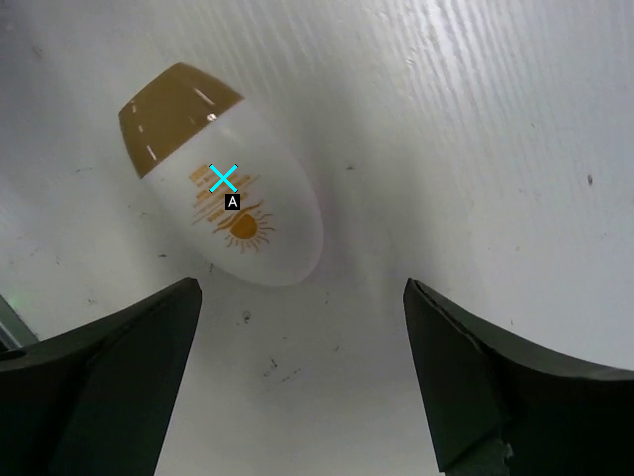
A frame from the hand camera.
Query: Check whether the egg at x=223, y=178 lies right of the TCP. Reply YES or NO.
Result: NO
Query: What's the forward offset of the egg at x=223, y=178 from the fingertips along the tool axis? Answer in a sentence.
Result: The approach-axis offset between the TCP and the egg at x=223, y=178 is 3.2 centimeters.
